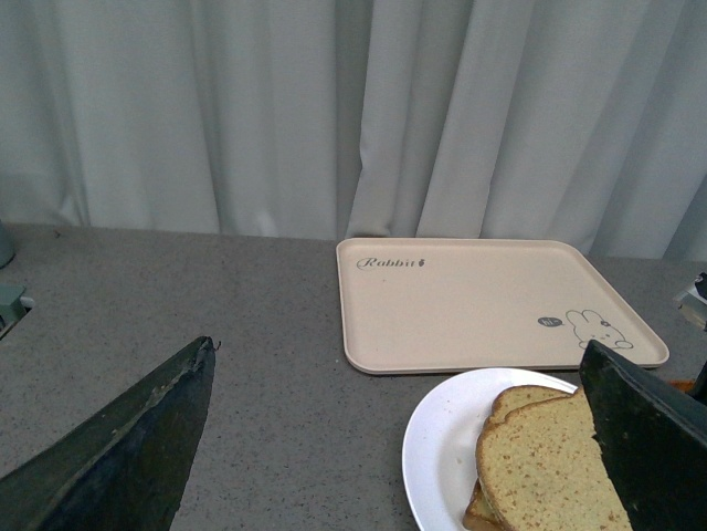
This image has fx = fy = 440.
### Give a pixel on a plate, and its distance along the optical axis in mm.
442,444, 377 millimeters

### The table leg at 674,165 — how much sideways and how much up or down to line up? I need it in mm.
I can't see the table leg here.

